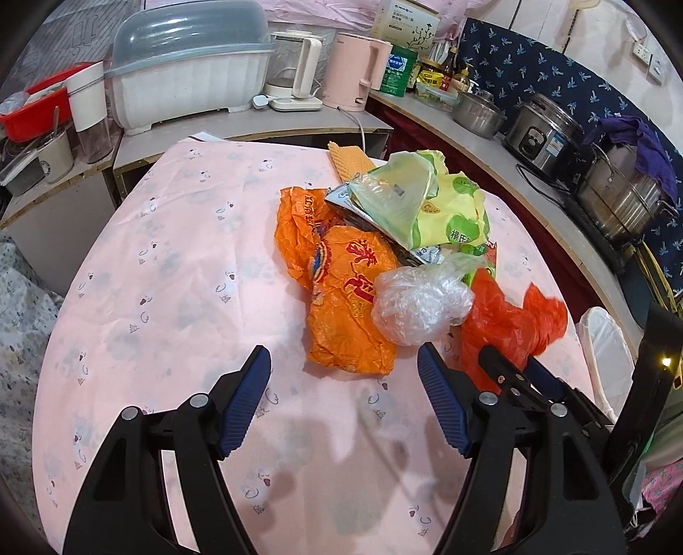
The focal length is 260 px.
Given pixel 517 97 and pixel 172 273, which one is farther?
pixel 517 97

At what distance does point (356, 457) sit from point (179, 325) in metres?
0.174

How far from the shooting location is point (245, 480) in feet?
0.429

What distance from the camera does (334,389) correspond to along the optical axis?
0.186m

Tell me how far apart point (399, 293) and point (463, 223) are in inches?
4.95

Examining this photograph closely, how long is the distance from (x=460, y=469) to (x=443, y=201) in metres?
0.253

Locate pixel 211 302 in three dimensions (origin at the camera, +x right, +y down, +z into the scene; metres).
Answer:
(-0.113, 0.022, 0.207)

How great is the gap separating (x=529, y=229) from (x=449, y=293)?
48.4 centimetres

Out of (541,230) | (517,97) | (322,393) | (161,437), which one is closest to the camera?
(161,437)

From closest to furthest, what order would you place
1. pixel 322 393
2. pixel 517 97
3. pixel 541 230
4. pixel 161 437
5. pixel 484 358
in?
pixel 161 437
pixel 484 358
pixel 322 393
pixel 541 230
pixel 517 97

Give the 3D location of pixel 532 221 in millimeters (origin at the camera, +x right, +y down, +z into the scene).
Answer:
(423, -124, 465)

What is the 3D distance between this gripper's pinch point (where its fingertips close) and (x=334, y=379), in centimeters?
7.5

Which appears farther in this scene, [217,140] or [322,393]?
[217,140]

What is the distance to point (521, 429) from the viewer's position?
0.062m

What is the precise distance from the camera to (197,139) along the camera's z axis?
0.380 metres

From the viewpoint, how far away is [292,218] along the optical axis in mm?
247

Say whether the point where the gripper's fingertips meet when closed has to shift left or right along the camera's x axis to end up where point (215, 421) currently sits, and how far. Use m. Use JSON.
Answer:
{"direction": "left", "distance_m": 0.040}

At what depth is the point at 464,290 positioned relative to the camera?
7.04 inches

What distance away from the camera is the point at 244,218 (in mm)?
275

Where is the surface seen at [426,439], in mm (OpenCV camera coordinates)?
(67, 129, 172)

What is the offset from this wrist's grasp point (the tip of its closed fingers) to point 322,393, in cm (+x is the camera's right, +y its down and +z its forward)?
(-1.5, 5.3, 5.2)

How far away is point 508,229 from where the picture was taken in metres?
0.394

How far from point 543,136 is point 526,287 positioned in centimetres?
62.3

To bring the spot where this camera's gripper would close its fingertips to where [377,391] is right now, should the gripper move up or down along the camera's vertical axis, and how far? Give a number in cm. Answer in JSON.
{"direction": "down", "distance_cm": 5.5}

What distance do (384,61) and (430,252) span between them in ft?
2.017

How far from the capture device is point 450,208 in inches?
9.68

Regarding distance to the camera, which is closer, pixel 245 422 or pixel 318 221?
pixel 245 422
